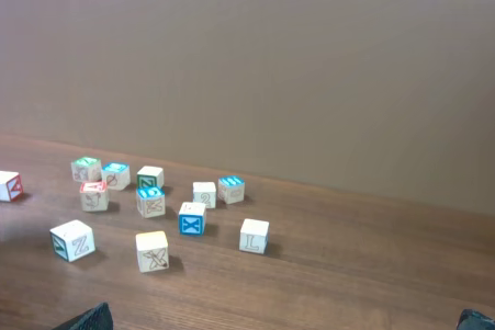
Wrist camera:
Input: To get the whitish double block @ 71,235 to the horizontal middle of the wrist-camera image, which way does it need to be moved sideways?
Output: Right
Input: Relative to the blue-faced cube @ 191,215, is the whitish double block @ 71,235 on the left or the right in the image?
Output: Left
